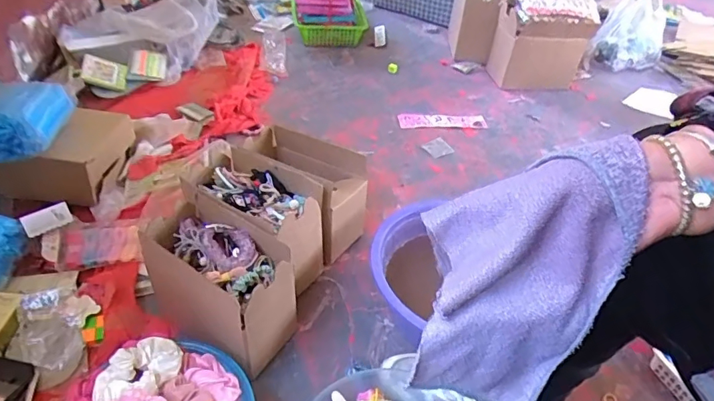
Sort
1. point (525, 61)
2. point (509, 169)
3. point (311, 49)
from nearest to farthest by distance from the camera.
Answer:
point (509, 169) → point (525, 61) → point (311, 49)

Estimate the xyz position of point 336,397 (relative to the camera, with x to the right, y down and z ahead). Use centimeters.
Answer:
(-2.5, 24.7, 59.2)

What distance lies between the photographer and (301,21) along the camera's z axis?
152.8 centimetres

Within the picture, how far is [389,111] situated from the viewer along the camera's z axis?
1.296m

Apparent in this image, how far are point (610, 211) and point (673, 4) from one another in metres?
2.497

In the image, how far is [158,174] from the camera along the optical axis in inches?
39.17

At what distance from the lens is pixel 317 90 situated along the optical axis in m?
1.368

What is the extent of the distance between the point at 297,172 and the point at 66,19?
1.186m

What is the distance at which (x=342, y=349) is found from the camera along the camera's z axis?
28.89 inches

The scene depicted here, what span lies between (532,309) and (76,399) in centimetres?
50.0

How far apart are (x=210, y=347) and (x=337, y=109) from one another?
84.3cm

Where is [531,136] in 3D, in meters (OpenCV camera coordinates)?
(0.455, -0.169, 1.238)

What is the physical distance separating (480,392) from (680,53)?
1.844 m

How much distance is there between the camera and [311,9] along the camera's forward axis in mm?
1524

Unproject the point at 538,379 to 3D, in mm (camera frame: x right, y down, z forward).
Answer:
(131, 129, 342)

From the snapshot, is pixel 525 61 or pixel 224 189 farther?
pixel 525 61

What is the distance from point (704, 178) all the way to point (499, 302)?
13.9 cm

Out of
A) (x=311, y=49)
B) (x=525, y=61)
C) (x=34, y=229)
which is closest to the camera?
(x=34, y=229)

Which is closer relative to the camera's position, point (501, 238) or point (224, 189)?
point (501, 238)

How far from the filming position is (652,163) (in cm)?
28.3

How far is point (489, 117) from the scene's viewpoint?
1305mm

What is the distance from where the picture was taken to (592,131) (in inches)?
51.19

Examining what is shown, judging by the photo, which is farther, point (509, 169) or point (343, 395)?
point (509, 169)
